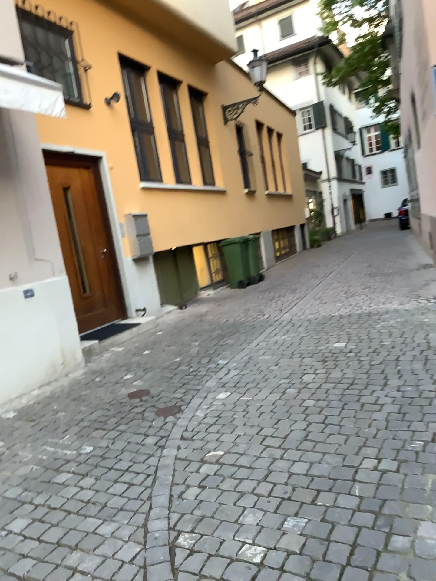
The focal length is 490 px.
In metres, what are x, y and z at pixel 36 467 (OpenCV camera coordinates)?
(-1.12, 1.13, 3.02)

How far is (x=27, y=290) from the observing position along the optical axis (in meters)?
4.64

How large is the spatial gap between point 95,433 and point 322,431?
5.16 ft

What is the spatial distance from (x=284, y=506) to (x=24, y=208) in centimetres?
369

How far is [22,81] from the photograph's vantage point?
12.8 feet

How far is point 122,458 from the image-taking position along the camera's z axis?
9.84ft

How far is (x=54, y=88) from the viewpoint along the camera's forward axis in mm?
4129

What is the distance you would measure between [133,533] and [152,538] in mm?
106

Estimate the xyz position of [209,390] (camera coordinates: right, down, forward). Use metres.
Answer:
(-0.07, 0.87, 3.97)

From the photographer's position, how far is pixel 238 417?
3.33 m

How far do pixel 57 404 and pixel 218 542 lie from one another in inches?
94.3

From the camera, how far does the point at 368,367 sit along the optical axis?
384 cm

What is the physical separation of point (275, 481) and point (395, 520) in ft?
2.06

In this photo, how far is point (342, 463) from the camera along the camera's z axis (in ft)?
8.29

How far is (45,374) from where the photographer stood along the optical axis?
472 centimetres

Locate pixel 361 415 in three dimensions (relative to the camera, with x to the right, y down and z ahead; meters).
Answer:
(0.89, 0.81, 3.02)

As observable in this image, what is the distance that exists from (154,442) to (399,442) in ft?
4.91

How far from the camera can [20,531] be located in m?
2.39
